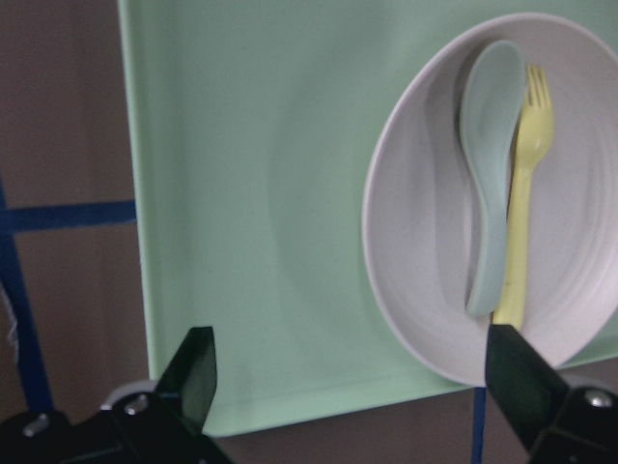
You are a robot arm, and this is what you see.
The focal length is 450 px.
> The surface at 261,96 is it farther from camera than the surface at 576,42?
no
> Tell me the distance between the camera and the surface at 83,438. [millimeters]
97mm
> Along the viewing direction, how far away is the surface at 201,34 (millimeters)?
188mm
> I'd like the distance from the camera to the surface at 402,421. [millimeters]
265mm
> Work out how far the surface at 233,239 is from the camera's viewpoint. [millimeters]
207mm
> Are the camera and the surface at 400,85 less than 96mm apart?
no
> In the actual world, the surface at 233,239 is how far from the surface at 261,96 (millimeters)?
65mm
